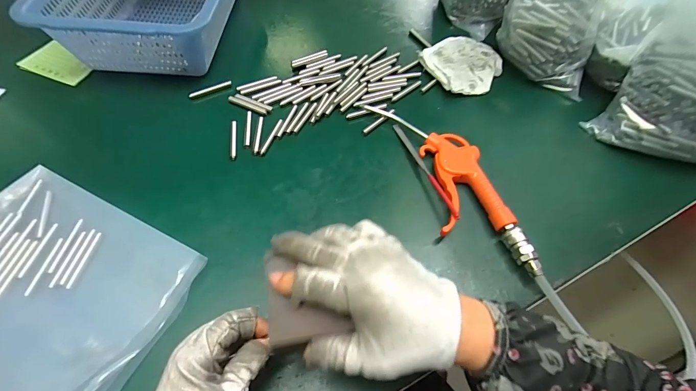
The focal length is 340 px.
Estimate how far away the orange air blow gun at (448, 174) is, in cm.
38.9
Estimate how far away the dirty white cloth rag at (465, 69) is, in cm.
49.6
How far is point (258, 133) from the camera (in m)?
0.420
